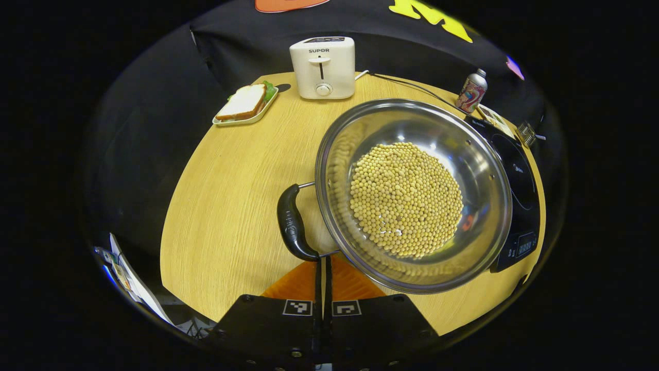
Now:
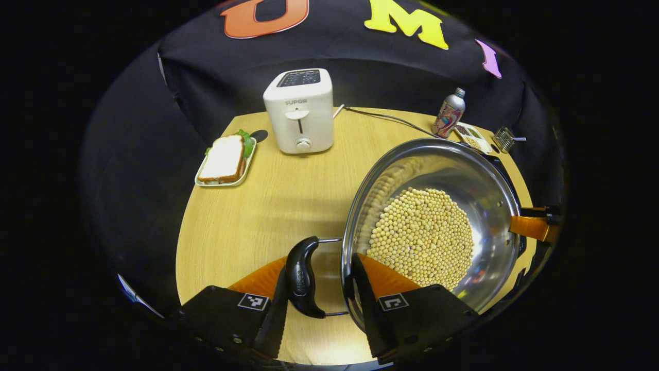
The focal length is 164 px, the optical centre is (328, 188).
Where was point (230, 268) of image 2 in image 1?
[224, 200]
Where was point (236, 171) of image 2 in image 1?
[254, 109]
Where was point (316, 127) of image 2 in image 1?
[337, 77]
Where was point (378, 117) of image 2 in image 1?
[401, 83]
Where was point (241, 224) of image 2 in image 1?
[248, 154]
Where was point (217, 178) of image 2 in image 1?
[234, 115]
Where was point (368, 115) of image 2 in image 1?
[391, 81]
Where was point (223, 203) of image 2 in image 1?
[235, 138]
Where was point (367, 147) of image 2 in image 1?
hidden
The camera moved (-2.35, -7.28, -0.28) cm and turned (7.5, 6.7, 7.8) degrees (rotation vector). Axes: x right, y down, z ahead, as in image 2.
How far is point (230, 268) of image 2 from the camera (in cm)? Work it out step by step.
Match in image 1: (224, 200)
Lens distortion: too large to triangulate
Depth by eye ~ 17.9 cm
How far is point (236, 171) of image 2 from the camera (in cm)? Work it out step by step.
Match in image 1: (254, 109)
Lens distortion: too large to triangulate
Depth by eye ~ 23.2 cm
